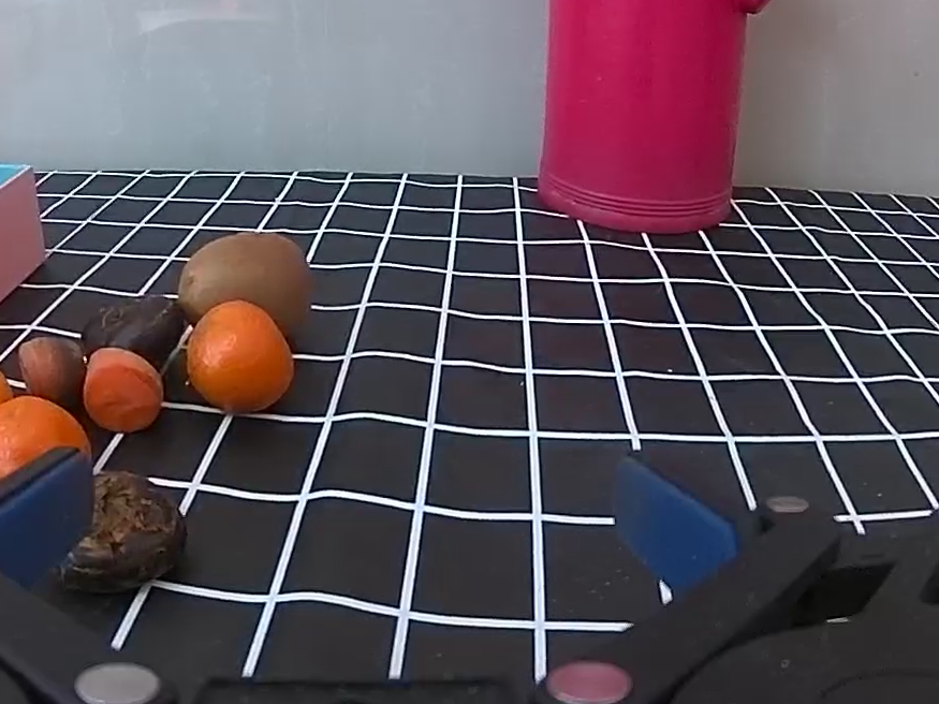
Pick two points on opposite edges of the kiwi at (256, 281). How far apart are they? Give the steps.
Physical size ≈ 5.4 cm
Edges: (185, 268), (310, 291)
Apparent size = √((310 - 185)² + (291 - 268)²) = 127 px
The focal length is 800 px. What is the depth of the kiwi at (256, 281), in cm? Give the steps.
Depth = focal length · physical size / apparent size = 800 · 5.4 / 127 = 34.0 cm
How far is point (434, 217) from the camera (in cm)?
50.1
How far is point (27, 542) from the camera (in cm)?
10.3
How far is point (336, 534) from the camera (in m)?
0.244
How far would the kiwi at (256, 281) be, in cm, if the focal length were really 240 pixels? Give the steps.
Depth = focal length · physical size / apparent size = 240 · 5.4 / 127 = 10.2 cm
